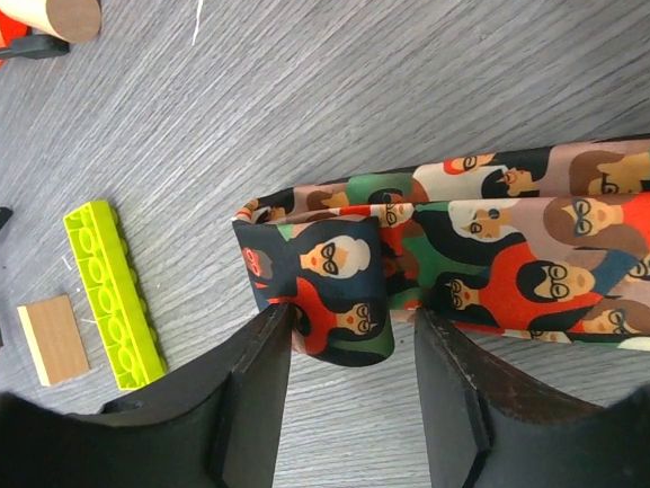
To come in line with the gripper, should the pale wooden roller be moved right or left in this photo? Answer: right
Judging by the picture, is the small wooden block near column 49, row 322 right of the gripper or left of it? Answer: left
Tell me whether the small wooden block near column 49, row 322 needs to go down or up in the image to reach the pale wooden roller. Answer: up
Is a 4 centimeters forward movement of the gripper going to undershoot the small wooden block near column 49, row 322 with the fingertips? (Y/N) Answer: Y
If the camera-carrying gripper advances 18 centimeters, do the fingertips stop short of the point even with the pale wooden roller? (Y/N) Answer: N
